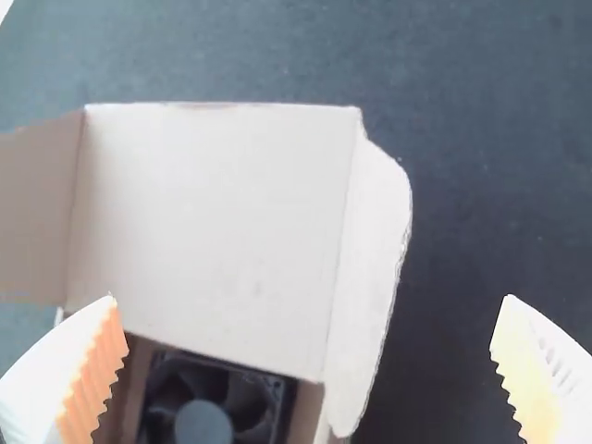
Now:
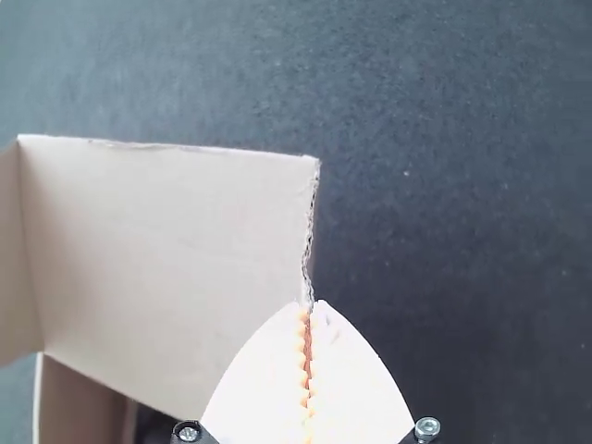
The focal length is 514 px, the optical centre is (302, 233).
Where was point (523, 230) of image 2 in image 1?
[502, 203]
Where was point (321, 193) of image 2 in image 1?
hidden
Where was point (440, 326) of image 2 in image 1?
[436, 285]
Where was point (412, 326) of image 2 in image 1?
[411, 285]
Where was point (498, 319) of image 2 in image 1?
[486, 277]
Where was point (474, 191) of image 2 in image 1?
[459, 173]
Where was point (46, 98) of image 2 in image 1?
[62, 100]
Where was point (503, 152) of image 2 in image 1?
[483, 141]
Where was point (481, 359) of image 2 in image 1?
[474, 311]
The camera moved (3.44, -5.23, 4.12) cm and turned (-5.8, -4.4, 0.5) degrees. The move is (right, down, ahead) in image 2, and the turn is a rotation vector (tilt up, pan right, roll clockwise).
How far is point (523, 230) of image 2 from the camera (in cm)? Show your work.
Match in image 1: (502, 203)
Lens distortion: too large to triangulate
Depth ≈ 26.9 cm
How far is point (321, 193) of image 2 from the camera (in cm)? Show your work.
Match in image 1: hidden, so can't triangulate
Depth ≈ 31.5 cm
